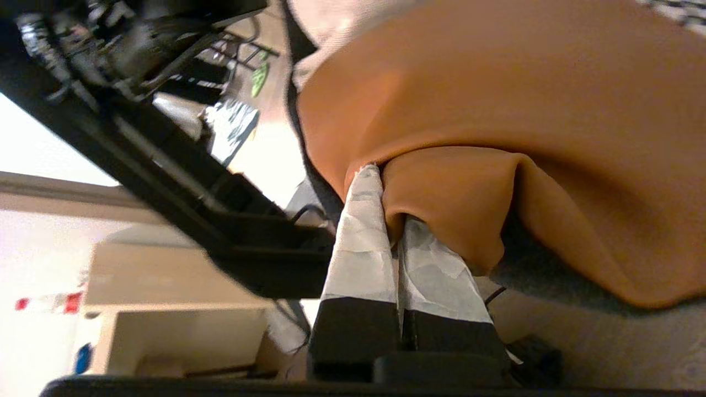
**Question:** Now determine: the spot at pixel <559, 365> or the spot at pixel <188, 112>, which is farther from the camera? Use a full sentence.
**Answer:** Comparing the spot at pixel <559, 365> with the spot at pixel <188, 112>, the object at greater depth is the spot at pixel <188, 112>.

**Question:** How far apart are the spot at pixel <188, 112> and the spot at pixel <559, 365> in real space, point to point? Use a full sentence.
**Answer:** The direct distance between the spot at pixel <188, 112> and the spot at pixel <559, 365> works out to 4.02 m.

